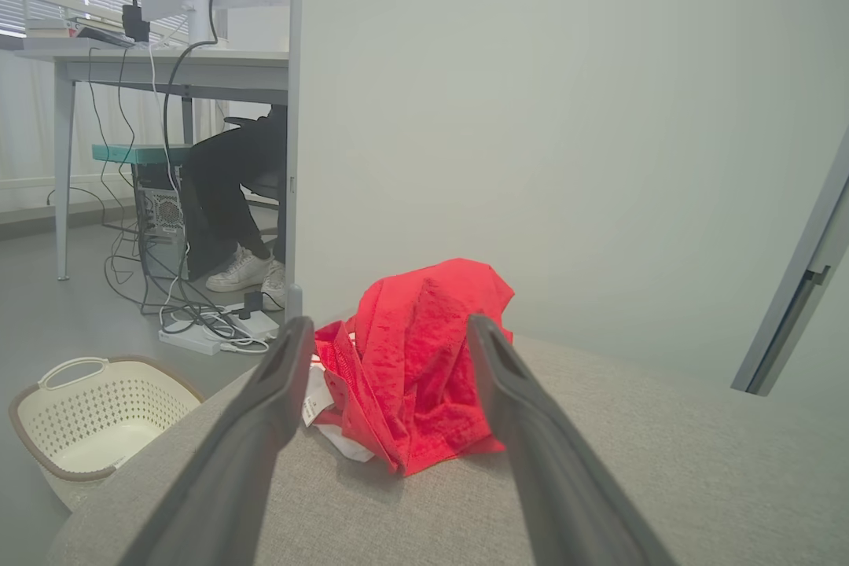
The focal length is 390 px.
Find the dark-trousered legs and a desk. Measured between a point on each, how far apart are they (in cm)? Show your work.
Dark-trousered legs: pixel (224, 189), depth ~ 152.1 cm
Desk: pixel (168, 67), depth ~ 90.8 cm
Difference in the image plane ~ 18.2 cm
Depth difference = 152.1 - 90.8 = 61.3 cm
Straight-line distance = sqrt(difference in the image plane**2 + depth difference**2) = sqrt(18.2**2 + 61.3**2) = 63.9 cm
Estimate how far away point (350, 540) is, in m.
0.24
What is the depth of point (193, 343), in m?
1.12
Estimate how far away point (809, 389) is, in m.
0.67
